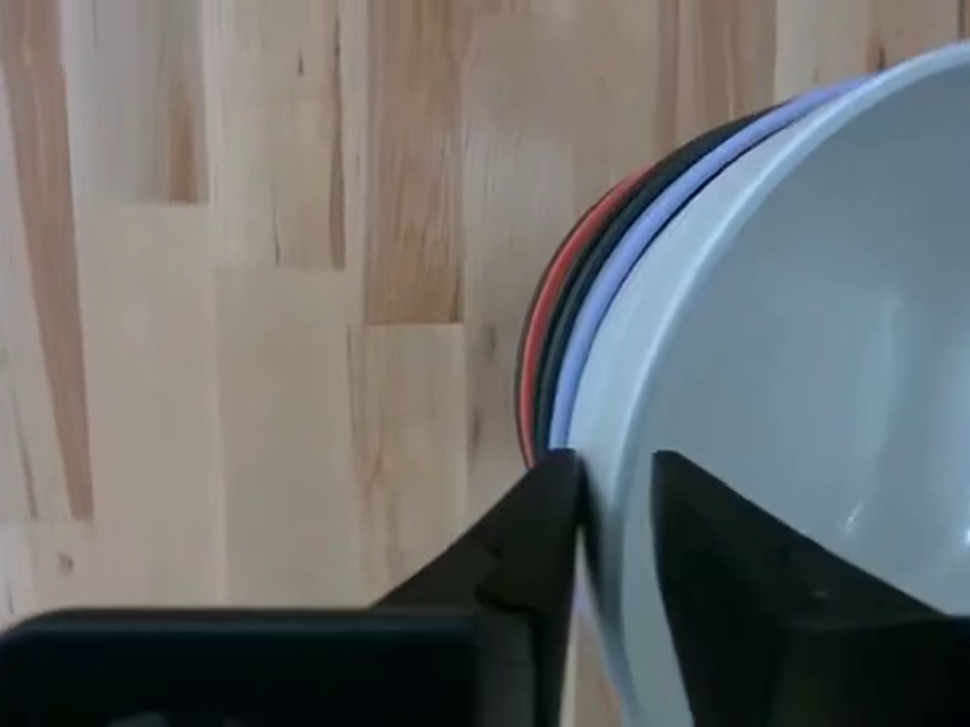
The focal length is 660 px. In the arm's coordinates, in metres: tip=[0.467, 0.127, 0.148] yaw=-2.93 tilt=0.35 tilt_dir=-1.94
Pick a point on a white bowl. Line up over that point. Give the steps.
White bowl: at (924, 364)
Spot straight below the gripper: (624, 483)
Error right in the picture ≈ 0.092 m
Error up in the picture ≈ 0.017 m
Picture right, in the arm's axes = (cos(yaw), sin(yaw)) = (cos(-2.93), sin(-2.93)) = (-0.978, -0.210)
Picture up, in the arm's axes = (-sin(yaw), cos(yaw)) = (0.210, -0.978)
Move = error right × picture right + error up × picture up = 0.092 × (-0.978, -0.210) + 0.017 × (0.210, -0.978) = (-0.086, -0.036) m
Target = tip + move = (0.467, 0.127) + (-0.086, -0.036) = (0.381, 0.091) m
Distance to move = √((-0.086)² + (-0.036)²) = 0.093 m
Lined up to begin with (within 0.02 m)? 0.093 ≥ 0.02, so no
